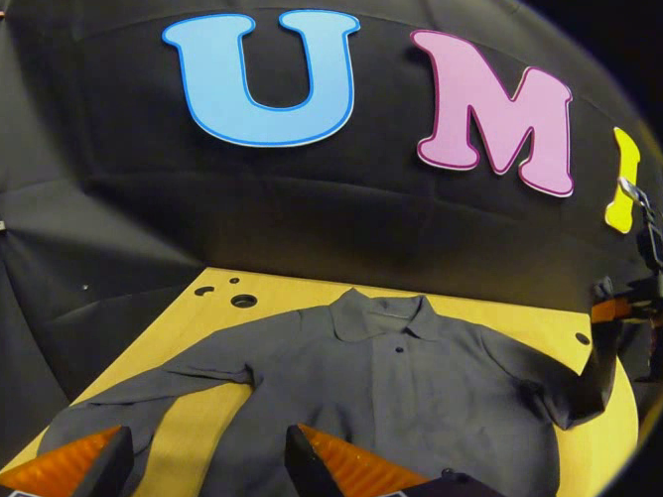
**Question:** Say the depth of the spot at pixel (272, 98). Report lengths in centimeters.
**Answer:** About 47.9 cm

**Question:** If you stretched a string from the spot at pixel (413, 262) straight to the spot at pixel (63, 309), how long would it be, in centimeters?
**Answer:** About 80.6 cm

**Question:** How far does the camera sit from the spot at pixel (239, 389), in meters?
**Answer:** About 0.377 m

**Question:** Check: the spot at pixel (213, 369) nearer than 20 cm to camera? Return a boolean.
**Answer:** False

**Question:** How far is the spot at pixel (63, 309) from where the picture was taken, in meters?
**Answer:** About 0.532 m

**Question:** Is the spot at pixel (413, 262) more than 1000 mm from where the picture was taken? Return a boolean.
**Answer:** False

